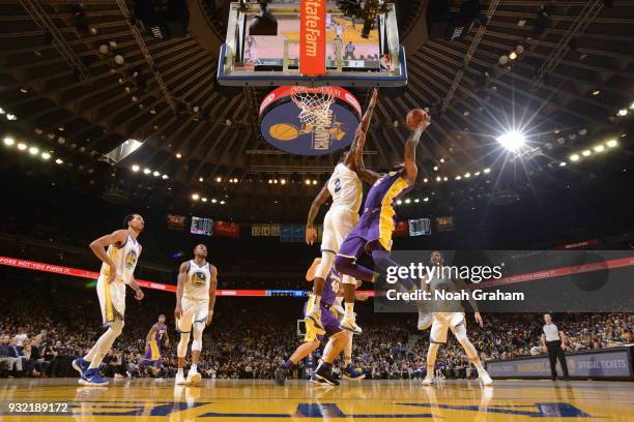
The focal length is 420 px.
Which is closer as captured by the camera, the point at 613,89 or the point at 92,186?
the point at 613,89

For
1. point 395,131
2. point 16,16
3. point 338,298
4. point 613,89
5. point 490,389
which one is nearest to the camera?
point 490,389

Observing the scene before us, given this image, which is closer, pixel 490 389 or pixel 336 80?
pixel 490 389

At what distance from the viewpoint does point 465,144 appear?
680 inches

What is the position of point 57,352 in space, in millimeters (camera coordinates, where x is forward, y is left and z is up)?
(14250, 8748, -4767)

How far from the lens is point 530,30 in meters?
10.9

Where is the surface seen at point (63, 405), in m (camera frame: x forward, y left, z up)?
(2.43, 1.46, -1.12)

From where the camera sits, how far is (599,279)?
69.8 ft

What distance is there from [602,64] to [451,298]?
380 inches

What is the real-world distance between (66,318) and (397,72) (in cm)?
2175

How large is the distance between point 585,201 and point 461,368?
39.0 feet

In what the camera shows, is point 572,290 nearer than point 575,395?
No

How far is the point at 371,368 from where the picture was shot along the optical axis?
741 inches

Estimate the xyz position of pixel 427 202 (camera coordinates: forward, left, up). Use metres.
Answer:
(24.84, -6.48, 0.52)

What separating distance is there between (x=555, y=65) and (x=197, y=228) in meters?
21.5

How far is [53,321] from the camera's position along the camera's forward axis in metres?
20.6

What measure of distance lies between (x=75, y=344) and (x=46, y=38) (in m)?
12.0

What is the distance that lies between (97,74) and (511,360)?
1537cm

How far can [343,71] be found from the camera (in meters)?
6.64

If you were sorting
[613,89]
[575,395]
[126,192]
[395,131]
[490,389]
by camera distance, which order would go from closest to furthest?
1. [575,395]
2. [490,389]
3. [613,89]
4. [395,131]
5. [126,192]

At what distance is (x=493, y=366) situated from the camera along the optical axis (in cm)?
1448

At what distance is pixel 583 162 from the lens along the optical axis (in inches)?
705

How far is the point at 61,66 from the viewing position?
1251 cm
